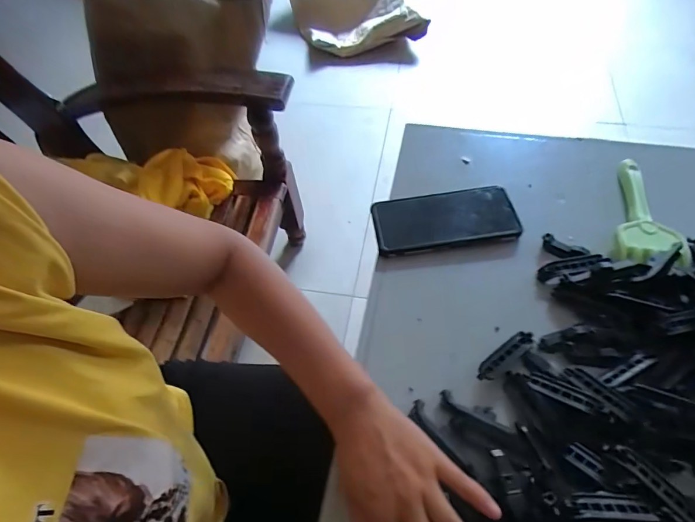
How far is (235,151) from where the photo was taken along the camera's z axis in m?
1.081

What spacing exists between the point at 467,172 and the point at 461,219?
102mm

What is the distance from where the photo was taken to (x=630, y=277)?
424mm

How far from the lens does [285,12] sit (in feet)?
7.390

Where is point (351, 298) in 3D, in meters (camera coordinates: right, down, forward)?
(0.012, 0.103, 1.124)

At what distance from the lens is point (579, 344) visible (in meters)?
0.404

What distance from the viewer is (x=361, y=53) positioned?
1.887 meters

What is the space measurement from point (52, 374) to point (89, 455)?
4.9cm

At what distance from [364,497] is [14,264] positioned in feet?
0.916

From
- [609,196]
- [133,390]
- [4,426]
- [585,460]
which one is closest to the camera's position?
[4,426]

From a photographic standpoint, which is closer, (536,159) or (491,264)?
(491,264)

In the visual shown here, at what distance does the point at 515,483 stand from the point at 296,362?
0.659 feet

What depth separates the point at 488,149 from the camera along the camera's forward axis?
57.7cm

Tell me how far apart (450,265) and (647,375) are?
0.693ft

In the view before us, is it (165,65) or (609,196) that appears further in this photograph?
(165,65)

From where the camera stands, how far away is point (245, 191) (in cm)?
93.1

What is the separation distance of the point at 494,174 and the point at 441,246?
0.475 ft

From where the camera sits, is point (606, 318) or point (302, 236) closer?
point (606, 318)

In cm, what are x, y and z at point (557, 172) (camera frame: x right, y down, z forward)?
(28.1, -11.9, 55.4)

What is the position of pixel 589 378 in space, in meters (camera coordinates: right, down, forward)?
(0.226, 0.109, 0.385)

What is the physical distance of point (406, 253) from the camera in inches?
19.16

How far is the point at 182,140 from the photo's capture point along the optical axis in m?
0.974

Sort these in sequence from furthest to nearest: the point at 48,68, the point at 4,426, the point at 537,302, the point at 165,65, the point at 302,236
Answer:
the point at 302,236 > the point at 48,68 > the point at 165,65 > the point at 537,302 > the point at 4,426
